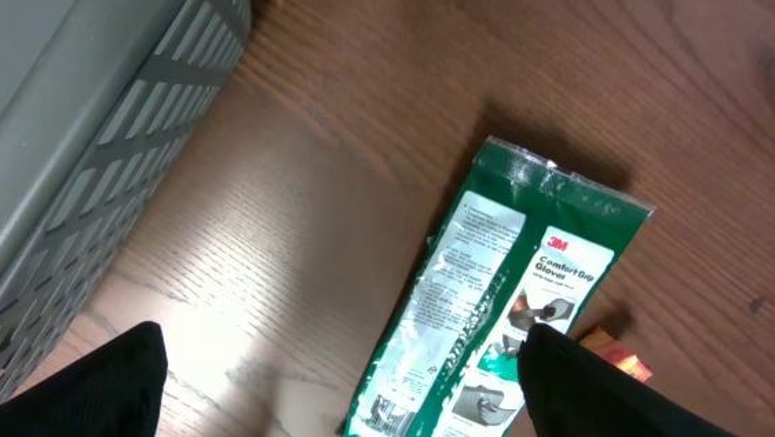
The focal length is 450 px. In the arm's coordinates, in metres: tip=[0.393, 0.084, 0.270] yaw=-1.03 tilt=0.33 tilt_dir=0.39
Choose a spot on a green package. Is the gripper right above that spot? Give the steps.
Green package: pixel (538, 228)
Where the gripper would land: (322, 185)
Error right in the picture ≈ 0.165 m
Error up in the picture ≈ -0.028 m
Picture right, in the arm's axes = (cos(yaw), sin(yaw)) = (cos(-1.03), sin(-1.03)) = (0.515, -0.857)
Picture up, in the arm's axes = (-sin(yaw), cos(yaw)) = (0.857, 0.515)
Move = error right × picture right + error up × picture up = 0.165 × (0.515, -0.857) + (-0.028) × (0.857, 0.515) = (0.061, -0.156) m
Target = tip + move = (0.393, 0.084) + (0.061, -0.156) = (0.454, -0.072) m
Distance to move = √(0.061² + (-0.156)²) = 0.168 m
Lined up (within 0.02 m)? 0.168 ≥ 0.02, so no
